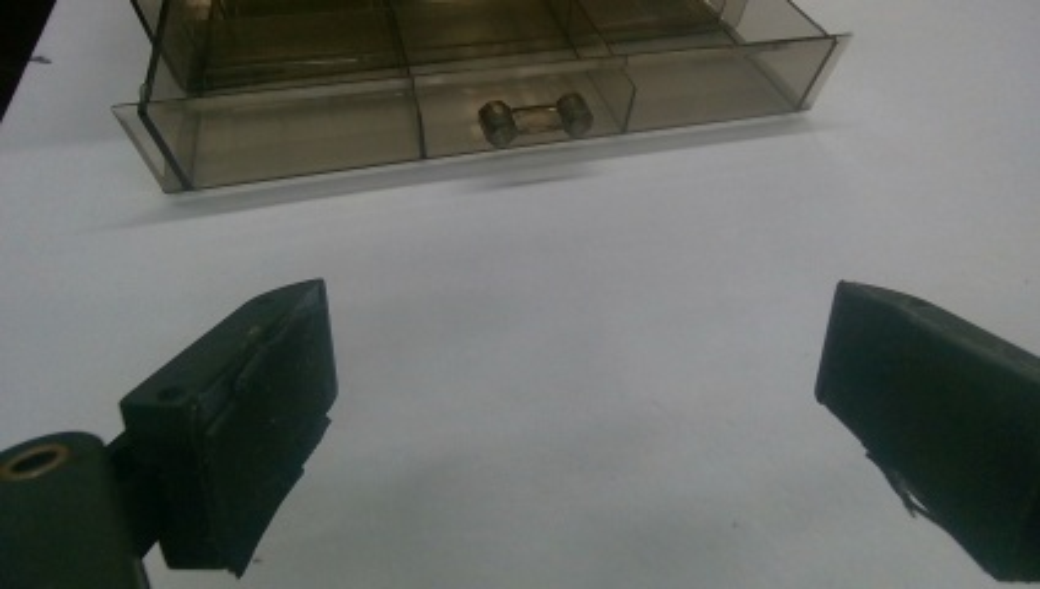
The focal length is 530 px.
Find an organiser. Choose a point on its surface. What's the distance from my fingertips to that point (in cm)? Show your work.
Where the fingertips would meet: at (565, 330), depth ~ 11.4 cm
Organiser: at (337, 104), depth ~ 15.4 cm
Forward = object depth - fingertip depth = 15.4 - 11.4 = 4.0 cm
Right of the fingertips ~ -6.3 cm
Down from the fingertips ~ -6.3 cm
Total distance = sqrt(forward**2 + right**2 + down**2) = sqrt(4.0**2 + (-6.3)**2 + (-6.3)**2) = 9.8 cm
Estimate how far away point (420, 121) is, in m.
0.165
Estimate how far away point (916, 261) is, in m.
0.168
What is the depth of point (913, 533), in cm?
11.9
